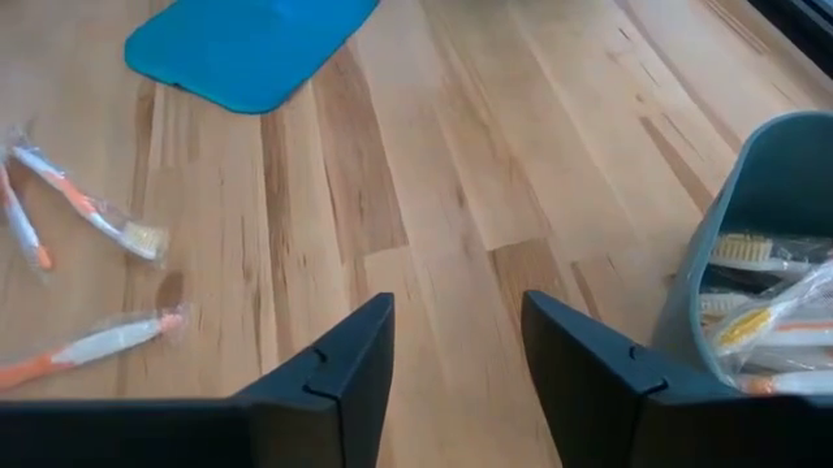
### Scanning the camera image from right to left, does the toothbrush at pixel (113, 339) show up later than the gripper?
yes

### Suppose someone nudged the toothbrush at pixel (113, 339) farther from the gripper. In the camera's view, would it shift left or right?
left

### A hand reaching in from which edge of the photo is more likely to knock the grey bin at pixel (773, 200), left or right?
right

